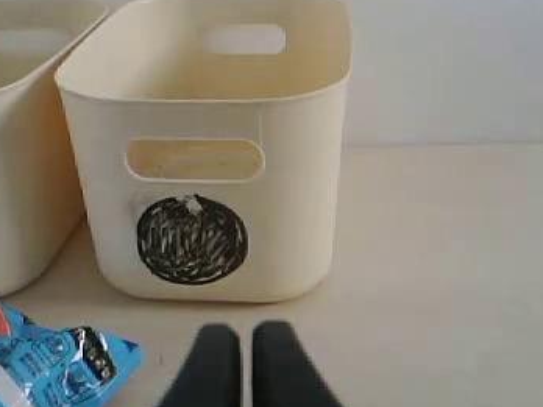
> Camera-to-spot at pixel column 266, row 0 range? Roughly is fine.
roughly 611 millimeters
> Camera-to-spot at pixel column 99, row 217 range? Roughly is fine.
roughly 469 millimeters
> Camera-to-spot at pixel column 336, row 144 range? Roughly is fine.
roughly 455 millimeters
